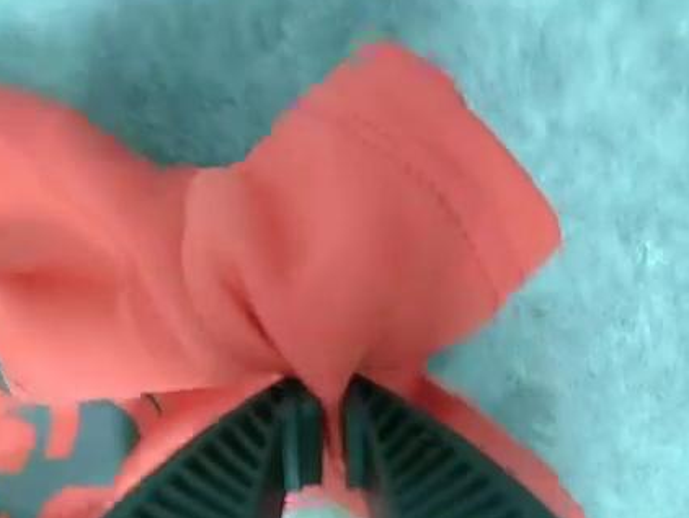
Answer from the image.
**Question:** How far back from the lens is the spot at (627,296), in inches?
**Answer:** 8.9 in

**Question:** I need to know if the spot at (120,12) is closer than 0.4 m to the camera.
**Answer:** yes

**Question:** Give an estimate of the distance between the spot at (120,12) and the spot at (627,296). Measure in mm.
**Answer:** 174 mm

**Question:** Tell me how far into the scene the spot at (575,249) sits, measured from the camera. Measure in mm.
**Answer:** 224 mm

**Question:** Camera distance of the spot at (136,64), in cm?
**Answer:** 22.2 cm

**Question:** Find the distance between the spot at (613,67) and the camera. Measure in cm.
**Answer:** 21.1 cm

